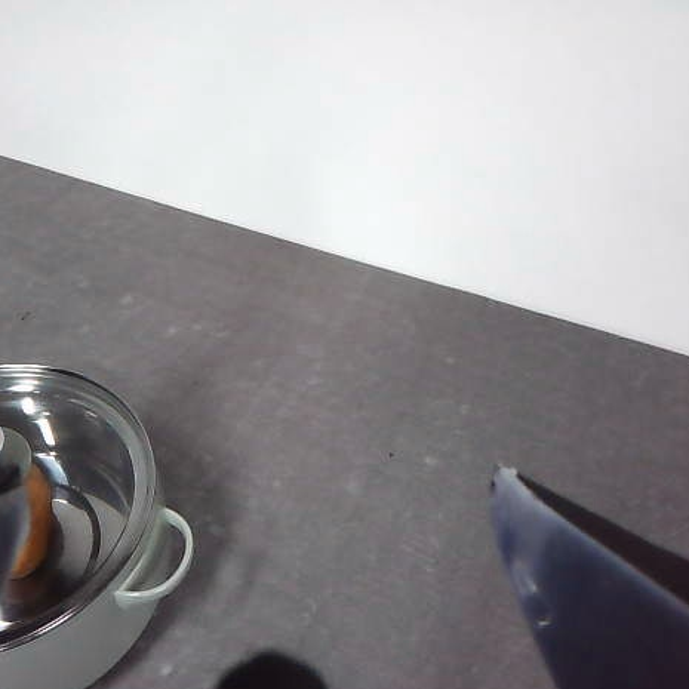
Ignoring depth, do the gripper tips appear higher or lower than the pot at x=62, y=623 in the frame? higher
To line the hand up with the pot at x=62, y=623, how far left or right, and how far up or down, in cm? left by 12.4 cm, down by 24.0 cm
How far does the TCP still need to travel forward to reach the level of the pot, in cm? approximately 21.8 cm
